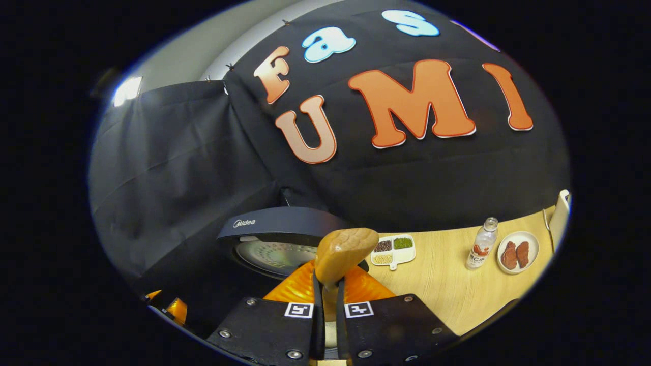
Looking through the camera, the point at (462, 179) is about 17 inches away.
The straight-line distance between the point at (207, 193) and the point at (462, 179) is 44 inches.
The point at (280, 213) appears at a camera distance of 7 inches.
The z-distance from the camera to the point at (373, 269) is 19 inches.
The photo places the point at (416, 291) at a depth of 13 inches.
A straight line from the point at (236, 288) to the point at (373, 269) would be 31 inches long.
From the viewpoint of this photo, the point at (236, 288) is 26 inches away.
